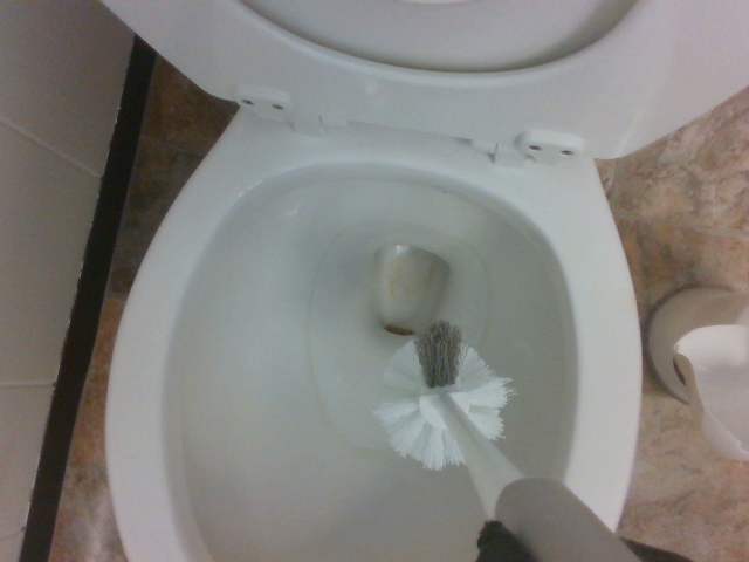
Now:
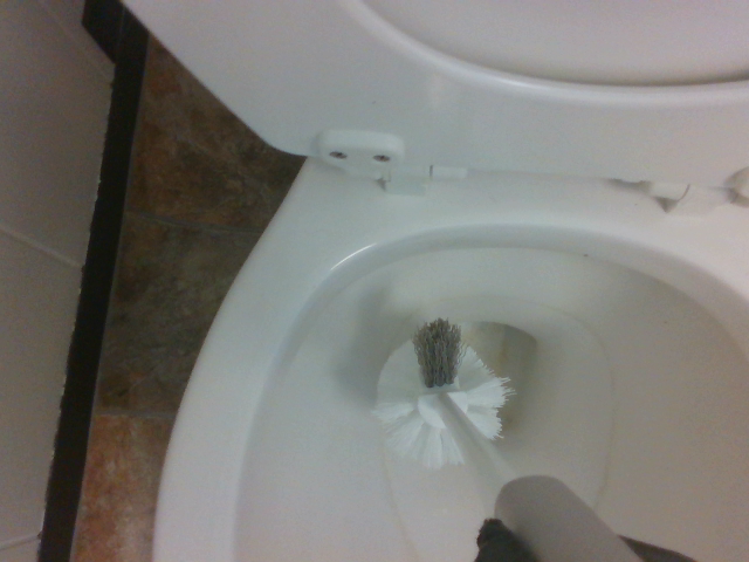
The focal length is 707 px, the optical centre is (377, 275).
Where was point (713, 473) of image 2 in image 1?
[531, 363]
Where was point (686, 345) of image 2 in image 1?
[523, 268]
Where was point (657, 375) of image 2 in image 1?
[512, 292]
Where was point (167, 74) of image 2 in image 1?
hidden
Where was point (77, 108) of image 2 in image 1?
[103, 45]
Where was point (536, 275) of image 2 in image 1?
[429, 208]
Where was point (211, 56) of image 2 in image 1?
[153, 30]
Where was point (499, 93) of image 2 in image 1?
[341, 69]
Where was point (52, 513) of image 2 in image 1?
[66, 369]
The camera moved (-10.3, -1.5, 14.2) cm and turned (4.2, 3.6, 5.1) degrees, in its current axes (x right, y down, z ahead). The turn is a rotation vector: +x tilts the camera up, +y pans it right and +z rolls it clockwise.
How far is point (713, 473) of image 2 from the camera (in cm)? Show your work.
Match in image 1: (531, 363)
Lens distortion: small
With the camera's turn undone = (531, 363) rotated by (-4.2, -3.6, -5.1) degrees = (496, 403)
Shift in x = 496 − 713 = -217 px
Pixels from centre = 496 − 377 = 119 px
Depth = (focal length × move right − pixels from centre × move ahead) / shift = (707 × (-10.3) − 119 × 14.2) / (-217) = (-7282.1 − 1689.8) / (-217) = -8971.9 / (-217) = 41.3 cm
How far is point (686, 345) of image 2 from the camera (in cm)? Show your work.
Match in image 1: (523, 268)
Lens distortion: small
With the camera's turn undone = (523, 268) rotated by (-4.2, -3.6, -5.1) degrees = (479, 309)
Shift in x = 479 − 686 = -207 px
Pixels from centre = 479 − 377 = 102 px
Depth = (focal length × move right − pixels from centre × move ahead) / shift = (707 × (-10.3) − 102 × 14.2) / (-207) = (-7282.1 − 1448.4) / (-207) = -8730.5 / (-207) = 42.2 cm
